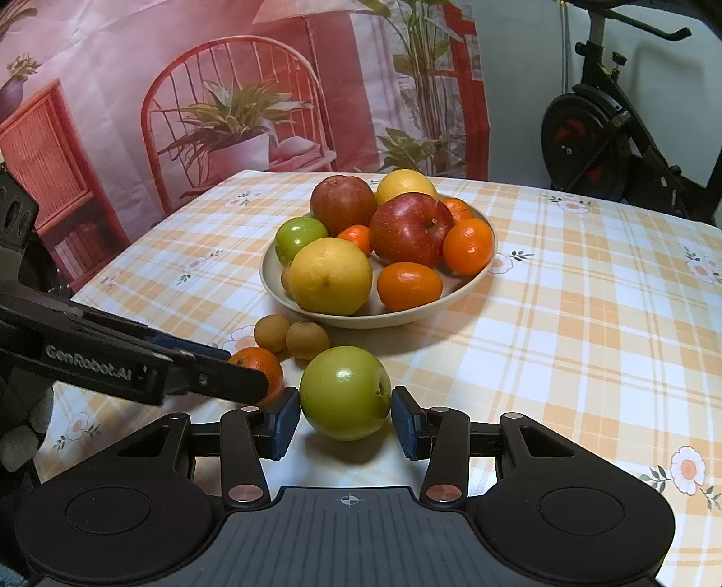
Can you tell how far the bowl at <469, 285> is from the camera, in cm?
20.2 centimetres
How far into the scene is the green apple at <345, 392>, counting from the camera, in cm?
12.9 centimetres
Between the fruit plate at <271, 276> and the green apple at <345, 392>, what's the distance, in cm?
16.9 centimetres
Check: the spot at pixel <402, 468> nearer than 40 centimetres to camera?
Yes
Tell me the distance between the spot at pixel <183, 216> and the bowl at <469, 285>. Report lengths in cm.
49.4 centimetres
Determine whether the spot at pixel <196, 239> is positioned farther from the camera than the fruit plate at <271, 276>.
Yes
